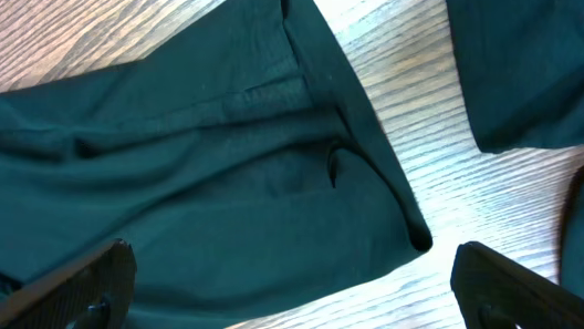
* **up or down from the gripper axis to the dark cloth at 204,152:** Down.
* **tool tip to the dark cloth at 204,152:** 0.191 meters.
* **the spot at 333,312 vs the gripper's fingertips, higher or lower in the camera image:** Lower.
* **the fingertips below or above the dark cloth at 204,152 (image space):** Below.
